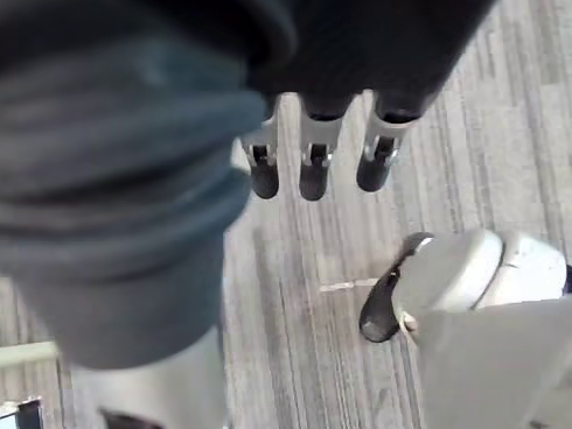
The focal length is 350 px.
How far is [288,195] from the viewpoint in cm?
62.6

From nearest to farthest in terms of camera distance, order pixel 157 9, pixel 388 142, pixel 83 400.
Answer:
pixel 157 9, pixel 388 142, pixel 83 400

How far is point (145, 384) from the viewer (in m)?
0.062

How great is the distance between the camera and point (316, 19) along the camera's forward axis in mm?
52

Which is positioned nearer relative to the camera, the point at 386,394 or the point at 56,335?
the point at 56,335

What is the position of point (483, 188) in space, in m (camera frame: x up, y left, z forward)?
(0.041, -0.306, 0.531)

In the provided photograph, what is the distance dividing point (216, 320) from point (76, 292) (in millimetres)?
26

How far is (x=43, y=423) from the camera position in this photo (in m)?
0.760

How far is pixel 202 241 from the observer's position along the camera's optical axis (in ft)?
0.189

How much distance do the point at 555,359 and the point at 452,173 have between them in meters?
0.481

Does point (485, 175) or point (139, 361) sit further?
point (485, 175)

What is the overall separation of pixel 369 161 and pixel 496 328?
0.097 metres

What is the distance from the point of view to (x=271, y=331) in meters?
0.608

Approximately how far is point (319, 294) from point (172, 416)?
1.762 feet

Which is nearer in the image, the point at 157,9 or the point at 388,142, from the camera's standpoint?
the point at 157,9

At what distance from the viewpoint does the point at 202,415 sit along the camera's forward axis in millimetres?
68

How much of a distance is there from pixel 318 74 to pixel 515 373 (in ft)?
0.440

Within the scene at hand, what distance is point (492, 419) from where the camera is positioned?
125mm

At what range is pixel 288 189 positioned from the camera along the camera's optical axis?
628 millimetres

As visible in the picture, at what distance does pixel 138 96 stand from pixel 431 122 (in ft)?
1.961

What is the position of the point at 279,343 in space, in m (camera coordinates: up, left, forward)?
(-0.223, 0.011, 0.601)

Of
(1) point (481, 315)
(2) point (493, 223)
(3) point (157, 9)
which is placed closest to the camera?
(3) point (157, 9)

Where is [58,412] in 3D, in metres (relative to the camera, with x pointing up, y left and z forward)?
(-0.418, 0.478, 0.748)
